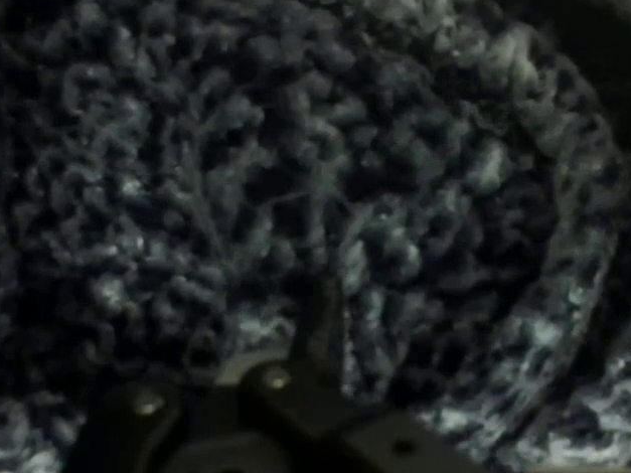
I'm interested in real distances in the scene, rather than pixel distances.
Could you work out the distance between the point at <493, 408> and the point at <396, 186>?
=> Around 5.2 cm.
Between the point at <334, 420> and the point at <19, 383>, what's closest to the camera?
=> That would be the point at <334, 420>.
Calculate the distance from the point at <19, 383> to the point at <467, 48>.
=> That's roughly 13.0 cm.
Tell me how far into the scene the point at <412, 53> sits, measured from the camera.
=> Its depth is about 16.4 cm.
Find the distance between the point at <467, 48> and the camera.
=> Around 16.1 cm.
How far is the point at <396, 186> from me, looking through this camera?
=> It's 16.4 cm away.
The point at <553, 386> is how far from the camera?
=> Close to 15.9 cm.
